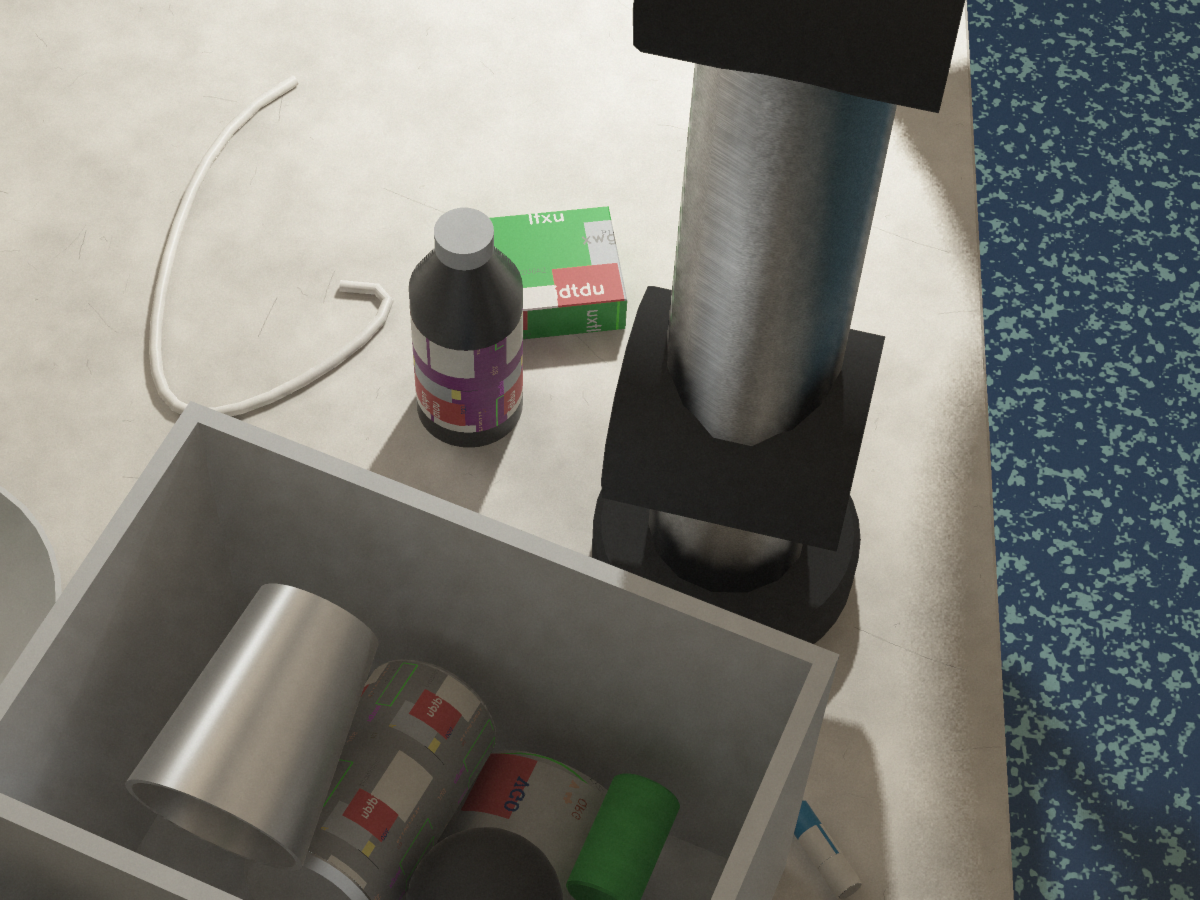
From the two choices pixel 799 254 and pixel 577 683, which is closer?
pixel 799 254

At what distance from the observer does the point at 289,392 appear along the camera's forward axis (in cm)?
121.0

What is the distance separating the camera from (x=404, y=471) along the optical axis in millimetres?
1188

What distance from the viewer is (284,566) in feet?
3.326

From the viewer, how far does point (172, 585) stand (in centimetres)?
97.8

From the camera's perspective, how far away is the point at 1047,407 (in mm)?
2161

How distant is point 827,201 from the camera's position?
868mm

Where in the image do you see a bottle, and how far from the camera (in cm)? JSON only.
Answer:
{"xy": [467, 333], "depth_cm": 111.1}

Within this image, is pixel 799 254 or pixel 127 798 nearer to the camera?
pixel 799 254

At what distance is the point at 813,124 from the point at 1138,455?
4.541ft

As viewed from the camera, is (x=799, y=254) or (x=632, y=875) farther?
(x=632, y=875)

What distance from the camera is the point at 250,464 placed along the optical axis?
0.948 meters

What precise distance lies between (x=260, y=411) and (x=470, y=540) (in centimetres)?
32.3

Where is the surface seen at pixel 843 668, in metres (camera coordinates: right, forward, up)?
(0.126, 1.129, -0.113)

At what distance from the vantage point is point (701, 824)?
3.433 ft

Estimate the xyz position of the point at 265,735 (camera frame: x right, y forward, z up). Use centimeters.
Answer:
(-13.3, 86.4, -11.3)

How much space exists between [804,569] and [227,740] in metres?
0.367

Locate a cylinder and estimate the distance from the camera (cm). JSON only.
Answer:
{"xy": [624, 840], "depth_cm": 95.8}

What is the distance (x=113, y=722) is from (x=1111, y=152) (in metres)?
1.642
